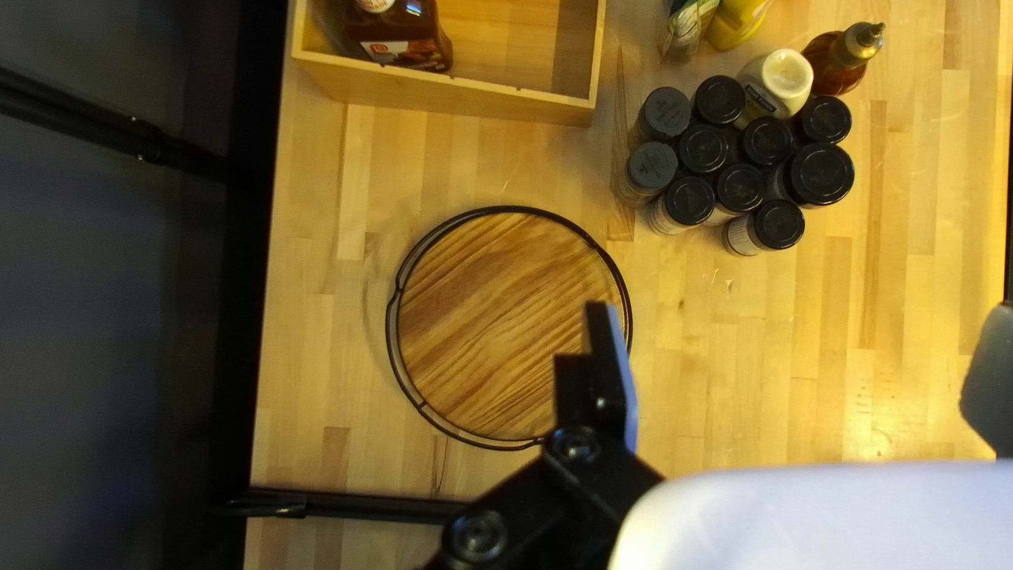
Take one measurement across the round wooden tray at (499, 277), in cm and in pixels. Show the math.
Real span ≈ 24.4 cm
Edges: (417, 408), (581, 229)
Apparent span = √((581 − 417)² + (408 − 229)²) = 243 px
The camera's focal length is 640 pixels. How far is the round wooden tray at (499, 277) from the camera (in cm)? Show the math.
Depth = focal length × real span ÷ apparent span = 640 × 24.4 ÷ 243 = 64.3 cm
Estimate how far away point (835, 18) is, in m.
0.673
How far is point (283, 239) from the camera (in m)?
0.679
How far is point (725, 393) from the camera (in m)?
0.667
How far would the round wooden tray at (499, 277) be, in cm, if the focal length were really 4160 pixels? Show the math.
Depth = focal length × real span ÷ apparent span = 4160 × 24.4 ÷ 243 = 417.7 cm
